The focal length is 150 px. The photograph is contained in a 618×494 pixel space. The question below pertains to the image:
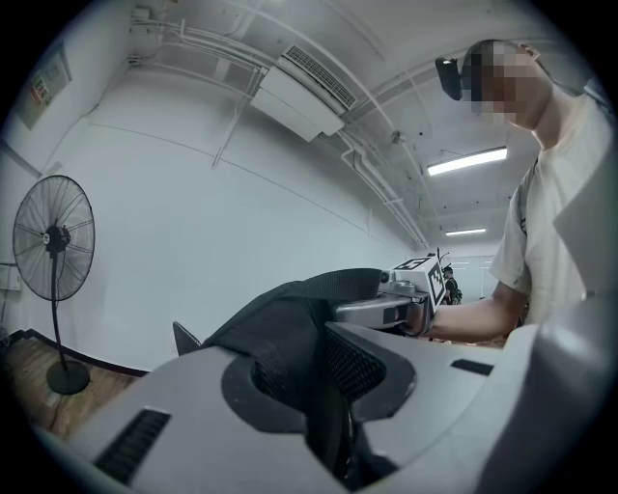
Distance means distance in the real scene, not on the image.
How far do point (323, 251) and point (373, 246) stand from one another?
55.02 inches

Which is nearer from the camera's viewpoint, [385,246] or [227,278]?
[227,278]

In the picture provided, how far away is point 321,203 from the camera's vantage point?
77.39 inches

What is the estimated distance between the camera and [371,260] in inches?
106.87

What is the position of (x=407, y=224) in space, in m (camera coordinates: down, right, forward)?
(-0.584, 2.288, 3.103)

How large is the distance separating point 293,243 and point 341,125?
58.68 inches

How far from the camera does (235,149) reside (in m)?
1.247

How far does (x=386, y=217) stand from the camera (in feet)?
10.965

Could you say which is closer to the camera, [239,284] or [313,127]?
[239,284]

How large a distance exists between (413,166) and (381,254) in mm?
2062

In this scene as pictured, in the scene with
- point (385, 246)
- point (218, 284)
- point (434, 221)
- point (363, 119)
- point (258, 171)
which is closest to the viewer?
point (218, 284)

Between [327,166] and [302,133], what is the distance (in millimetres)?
688

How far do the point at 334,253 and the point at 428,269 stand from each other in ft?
6.284

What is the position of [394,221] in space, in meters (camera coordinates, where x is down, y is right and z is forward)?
(-0.757, 2.303, 3.690)

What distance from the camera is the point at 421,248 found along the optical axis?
14.593 ft

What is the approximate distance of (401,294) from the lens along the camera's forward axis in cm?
18.0

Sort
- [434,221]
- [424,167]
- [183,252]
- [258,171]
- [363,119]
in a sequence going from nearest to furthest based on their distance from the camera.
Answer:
[183,252] < [258,171] < [363,119] < [424,167] < [434,221]

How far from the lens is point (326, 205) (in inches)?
80.22

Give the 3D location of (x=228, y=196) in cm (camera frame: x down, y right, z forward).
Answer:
(-49.4, -78.1, 121.9)

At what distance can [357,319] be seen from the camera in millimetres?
136

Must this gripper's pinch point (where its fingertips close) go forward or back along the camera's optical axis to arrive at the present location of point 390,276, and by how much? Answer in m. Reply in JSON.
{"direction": "forward", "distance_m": 0.107}

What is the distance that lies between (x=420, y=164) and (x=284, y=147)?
8.348 feet

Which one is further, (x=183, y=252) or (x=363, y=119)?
(x=363, y=119)

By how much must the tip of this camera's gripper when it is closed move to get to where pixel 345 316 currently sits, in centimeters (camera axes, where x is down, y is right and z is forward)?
(1.5, 2.6, 2.6)

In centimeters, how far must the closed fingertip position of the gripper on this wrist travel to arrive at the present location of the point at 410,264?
18.9

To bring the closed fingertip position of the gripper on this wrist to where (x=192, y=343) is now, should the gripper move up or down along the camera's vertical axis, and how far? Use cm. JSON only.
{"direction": "down", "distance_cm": 39.1}

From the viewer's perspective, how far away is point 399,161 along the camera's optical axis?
2.386 m
